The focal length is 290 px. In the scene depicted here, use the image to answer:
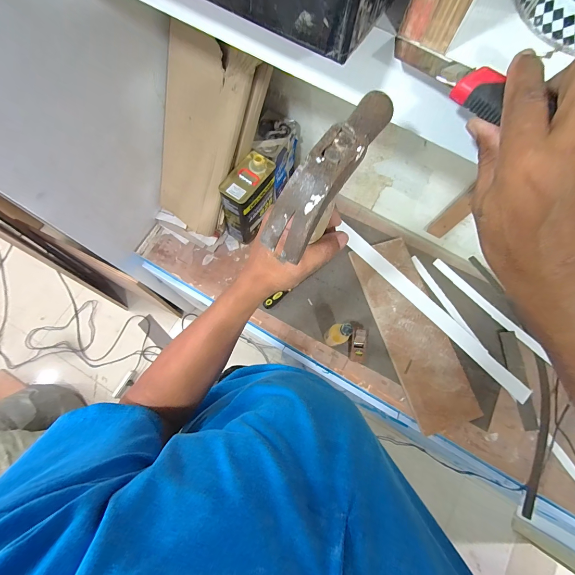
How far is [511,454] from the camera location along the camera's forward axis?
2.903 ft

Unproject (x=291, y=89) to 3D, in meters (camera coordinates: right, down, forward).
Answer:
(0.013, -0.567, 0.838)

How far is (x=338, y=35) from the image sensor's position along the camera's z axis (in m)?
0.19

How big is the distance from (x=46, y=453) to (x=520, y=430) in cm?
115.7

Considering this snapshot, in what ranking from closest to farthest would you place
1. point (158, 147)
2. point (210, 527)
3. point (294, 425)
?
point (210, 527), point (294, 425), point (158, 147)

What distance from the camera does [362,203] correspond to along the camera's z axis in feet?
3.50

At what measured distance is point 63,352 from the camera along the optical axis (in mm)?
1753

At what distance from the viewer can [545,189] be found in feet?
0.57

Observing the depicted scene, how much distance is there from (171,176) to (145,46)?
11.88 inches

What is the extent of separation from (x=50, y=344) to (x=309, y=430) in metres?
2.03

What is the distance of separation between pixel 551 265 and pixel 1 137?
80.0cm

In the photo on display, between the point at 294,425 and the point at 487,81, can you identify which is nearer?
the point at 487,81

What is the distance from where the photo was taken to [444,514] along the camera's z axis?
1585mm

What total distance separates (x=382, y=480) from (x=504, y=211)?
249 millimetres

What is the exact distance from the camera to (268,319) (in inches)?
37.89

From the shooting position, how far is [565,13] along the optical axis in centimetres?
20.8

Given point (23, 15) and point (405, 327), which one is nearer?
point (23, 15)

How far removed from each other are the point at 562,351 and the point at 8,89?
2.660ft

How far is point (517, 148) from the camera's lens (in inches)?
6.98

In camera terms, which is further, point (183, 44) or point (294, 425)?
point (183, 44)

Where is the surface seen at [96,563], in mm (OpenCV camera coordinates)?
(-99, 143, 151)

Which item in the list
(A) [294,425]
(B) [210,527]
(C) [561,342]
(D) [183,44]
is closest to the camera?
(B) [210,527]

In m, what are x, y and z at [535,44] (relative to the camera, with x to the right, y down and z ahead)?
(0.191, -0.187, 0.225)
